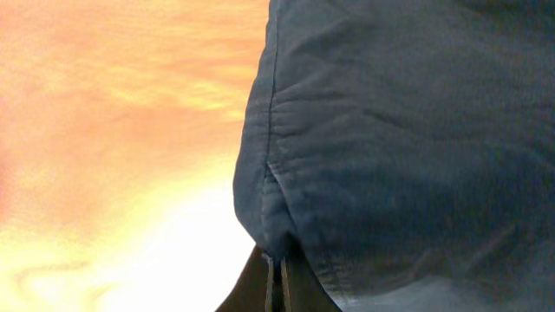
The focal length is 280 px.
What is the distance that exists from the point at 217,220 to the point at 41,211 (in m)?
0.212

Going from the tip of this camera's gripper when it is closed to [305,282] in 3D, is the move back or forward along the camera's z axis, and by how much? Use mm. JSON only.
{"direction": "back", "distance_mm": 29}

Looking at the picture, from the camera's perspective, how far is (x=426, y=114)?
22.3 centimetres

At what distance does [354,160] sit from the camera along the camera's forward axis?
0.208 meters

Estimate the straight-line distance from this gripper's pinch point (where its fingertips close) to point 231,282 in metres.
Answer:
0.209

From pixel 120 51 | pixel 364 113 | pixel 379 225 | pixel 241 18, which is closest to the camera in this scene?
pixel 379 225

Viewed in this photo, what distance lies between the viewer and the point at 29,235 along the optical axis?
31.9cm

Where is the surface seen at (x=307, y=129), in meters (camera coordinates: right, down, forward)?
(0.025, -0.020, 0.218)

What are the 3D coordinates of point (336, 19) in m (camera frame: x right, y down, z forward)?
(0.054, -0.118, 0.243)

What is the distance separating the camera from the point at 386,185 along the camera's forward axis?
205 mm

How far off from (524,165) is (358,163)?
0.125 metres

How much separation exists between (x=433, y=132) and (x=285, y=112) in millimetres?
117

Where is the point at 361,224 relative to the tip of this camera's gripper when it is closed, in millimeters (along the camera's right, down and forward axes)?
(61, 15, 105)

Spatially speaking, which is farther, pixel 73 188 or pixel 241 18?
pixel 73 188

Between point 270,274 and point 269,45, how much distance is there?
0.233 metres

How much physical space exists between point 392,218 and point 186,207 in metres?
0.195

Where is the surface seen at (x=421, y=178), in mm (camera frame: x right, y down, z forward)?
(109, 18, 207)

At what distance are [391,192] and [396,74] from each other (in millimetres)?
100

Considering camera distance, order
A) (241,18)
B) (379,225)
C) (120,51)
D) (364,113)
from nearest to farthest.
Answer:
(379,225) < (364,113) < (241,18) < (120,51)

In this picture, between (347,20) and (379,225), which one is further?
(347,20)

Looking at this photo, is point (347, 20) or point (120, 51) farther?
point (120, 51)

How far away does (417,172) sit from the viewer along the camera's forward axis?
20.8 cm

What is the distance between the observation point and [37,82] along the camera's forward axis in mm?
322

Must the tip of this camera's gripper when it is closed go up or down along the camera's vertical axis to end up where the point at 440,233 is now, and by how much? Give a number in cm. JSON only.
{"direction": "down", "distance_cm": 2.4}

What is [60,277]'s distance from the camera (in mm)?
312

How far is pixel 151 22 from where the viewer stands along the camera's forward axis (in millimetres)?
298

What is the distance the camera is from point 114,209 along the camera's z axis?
0.302m
